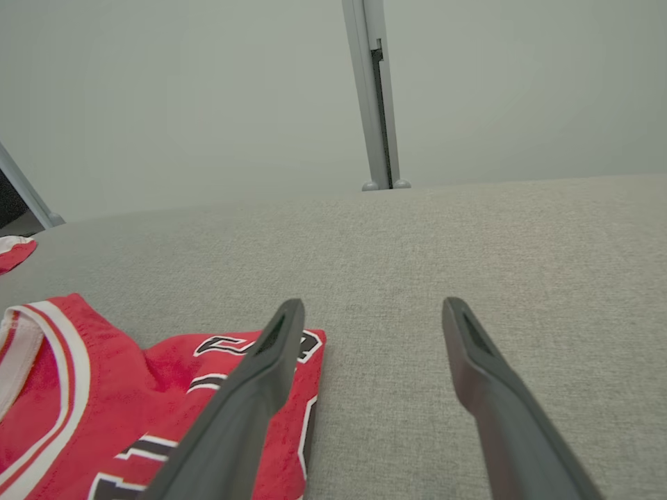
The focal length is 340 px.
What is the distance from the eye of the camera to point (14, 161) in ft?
3.230

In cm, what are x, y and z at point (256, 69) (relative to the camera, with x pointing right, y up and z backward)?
(-14.6, 34.5, -69.7)

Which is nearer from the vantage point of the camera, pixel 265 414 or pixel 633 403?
pixel 265 414

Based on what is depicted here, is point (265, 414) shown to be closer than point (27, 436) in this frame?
Yes

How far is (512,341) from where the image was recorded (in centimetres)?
18.2

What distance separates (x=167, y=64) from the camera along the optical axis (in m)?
0.737

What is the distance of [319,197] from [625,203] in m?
0.318

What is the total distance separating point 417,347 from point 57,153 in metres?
1.093

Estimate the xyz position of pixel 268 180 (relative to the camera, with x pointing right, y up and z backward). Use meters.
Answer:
(-0.148, 0.158, -0.826)

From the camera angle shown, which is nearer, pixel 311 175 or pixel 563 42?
pixel 563 42

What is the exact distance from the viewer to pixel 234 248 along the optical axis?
0.346 meters

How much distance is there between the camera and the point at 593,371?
15.8 centimetres

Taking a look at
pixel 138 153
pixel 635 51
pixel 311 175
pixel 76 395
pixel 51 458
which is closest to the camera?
pixel 51 458

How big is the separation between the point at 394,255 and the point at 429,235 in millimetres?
41

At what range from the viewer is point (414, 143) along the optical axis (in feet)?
2.276

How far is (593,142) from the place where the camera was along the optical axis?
595 mm

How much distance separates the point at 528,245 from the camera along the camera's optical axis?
0.251 meters

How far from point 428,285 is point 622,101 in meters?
0.601

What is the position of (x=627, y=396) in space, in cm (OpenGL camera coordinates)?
(14.3, -7.1, -14.5)

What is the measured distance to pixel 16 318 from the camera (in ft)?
0.715

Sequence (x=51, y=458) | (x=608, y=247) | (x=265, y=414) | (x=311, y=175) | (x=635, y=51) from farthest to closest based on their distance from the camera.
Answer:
(x=311, y=175) → (x=635, y=51) → (x=608, y=247) → (x=51, y=458) → (x=265, y=414)

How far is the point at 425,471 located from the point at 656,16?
0.725 meters

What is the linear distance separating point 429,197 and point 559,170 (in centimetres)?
44.0
